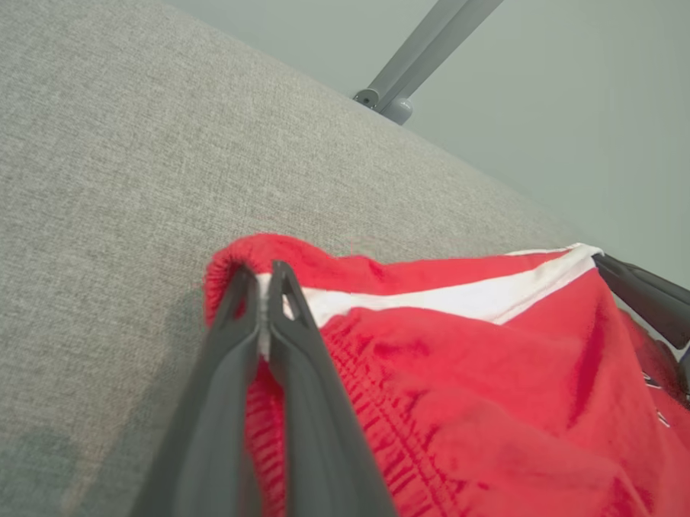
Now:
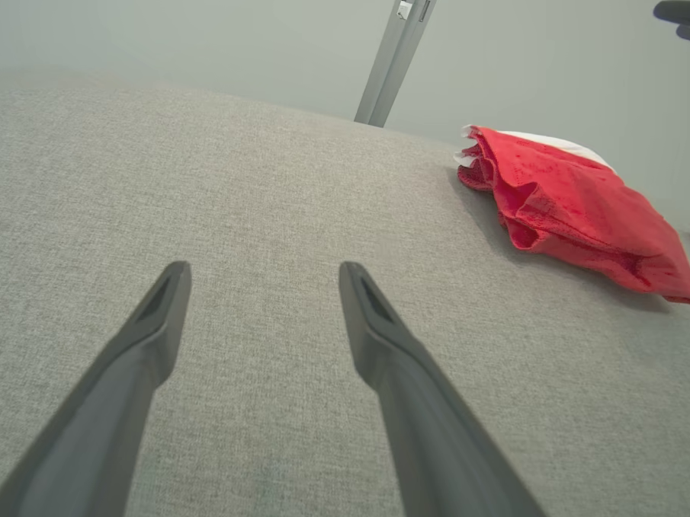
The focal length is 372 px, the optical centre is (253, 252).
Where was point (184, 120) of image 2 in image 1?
[25, 157]
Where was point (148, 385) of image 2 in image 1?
on the gripper
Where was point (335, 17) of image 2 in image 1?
out of view
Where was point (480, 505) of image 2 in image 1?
on the gripper
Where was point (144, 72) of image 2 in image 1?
out of view
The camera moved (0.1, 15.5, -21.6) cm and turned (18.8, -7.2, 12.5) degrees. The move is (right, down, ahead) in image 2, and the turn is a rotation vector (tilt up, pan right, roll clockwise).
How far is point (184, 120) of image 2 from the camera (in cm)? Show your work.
Same point in image 1: (25, 157)
Lens distortion: small
Corrected for the turn = (25, 157) rotated by (-18.8, 7.2, -12.5) degrees = (85, 325)
Parallax in y = 325 - 120 = 205 px
Pixels from centre = 325 - 252 = 73 px
Depth = (focal length × move down - pixels from centre × move ahead) / parallax = (372 × 15.5 - 73 × (-21.6)) / 205 = (5766 - (-1576.8)) / 205 = 7342.8 / 205 = 35.8 cm
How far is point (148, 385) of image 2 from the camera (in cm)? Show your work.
Same point in image 1: it moves with the camera, so can't triangulate
Estimated depth ≈ 7.8 cm
